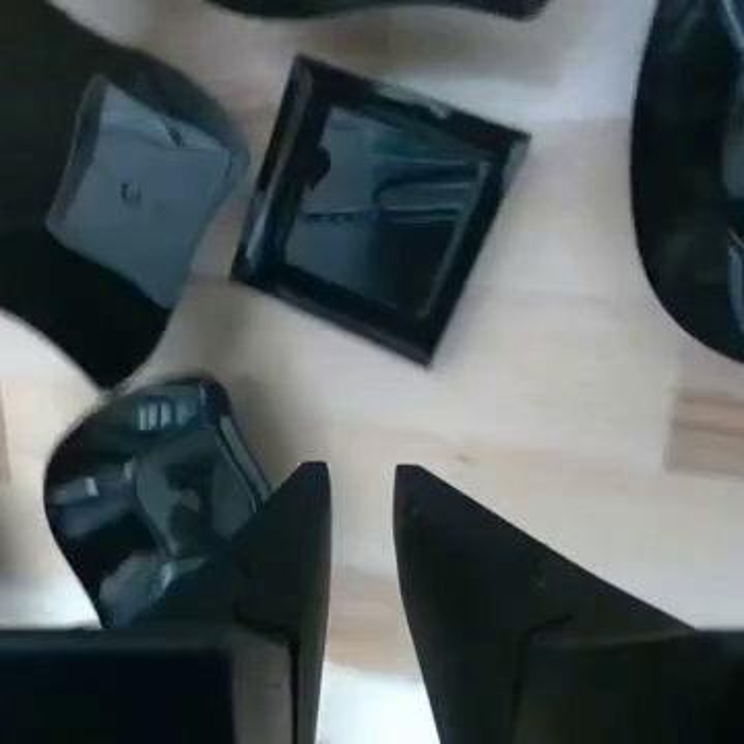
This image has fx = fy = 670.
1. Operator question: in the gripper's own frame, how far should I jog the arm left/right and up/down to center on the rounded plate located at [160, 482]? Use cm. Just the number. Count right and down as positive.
-5.5, 5.2
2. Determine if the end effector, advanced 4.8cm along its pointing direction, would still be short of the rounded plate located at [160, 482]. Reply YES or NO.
YES
